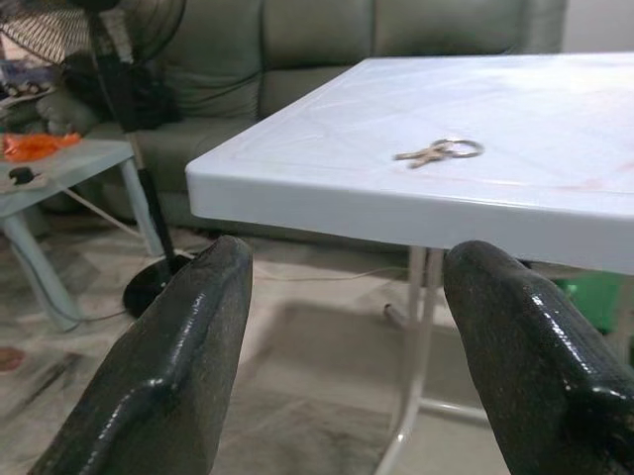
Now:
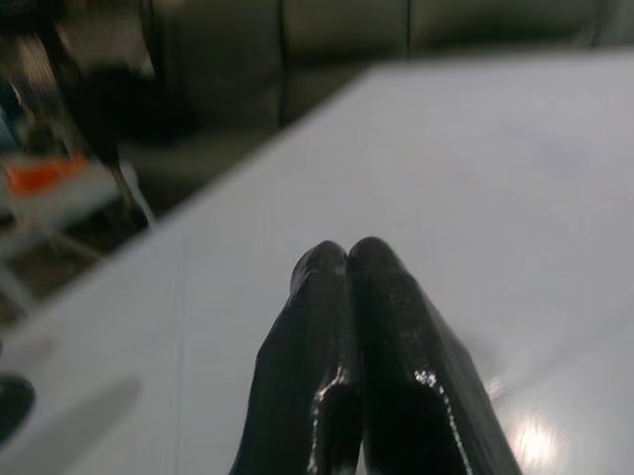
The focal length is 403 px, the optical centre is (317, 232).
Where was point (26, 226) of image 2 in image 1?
[41, 180]
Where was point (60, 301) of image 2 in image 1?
[241, 137]
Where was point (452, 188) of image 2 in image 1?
[446, 103]
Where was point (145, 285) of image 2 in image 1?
[290, 132]
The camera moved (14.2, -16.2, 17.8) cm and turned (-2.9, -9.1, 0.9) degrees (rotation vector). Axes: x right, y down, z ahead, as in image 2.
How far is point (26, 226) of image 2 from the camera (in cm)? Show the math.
In image 1: (41, 180)
Lens distortion: small
Without the rotation = (41, 180) rotated by (2.9, 9.1, -0.9) degrees = (124, 168)
Parallax in x = 124 - 26 = 98 px
Pixels from centre = 124 - 317 = -193 px
Depth = (focal length * move right - pixels from centre * move ahead) / parallax = (403 * 14.2 - (-193) * 17.8) / 98 = (5722.6 - (-3435.4)) / 98 = 9158 / 98 = 93.4 cm
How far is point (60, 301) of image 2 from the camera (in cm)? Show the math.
In image 1: (241, 137)
Lens distortion: small
Without the rotation = (241, 137) rotated by (2.9, 9.1, -0.9) degrees = (304, 118)
Parallax in x = 304 - 60 = 244 px
Pixels from centre = 304 - 317 = -13 px
Depth = (focal length * move right - pixels from centre * move ahead) / parallax = (403 * 14.2 - (-13) * 17.8) / 244 = (5722.6 - (-231.4)) / 244 = 5954 / 244 = 24.4 cm
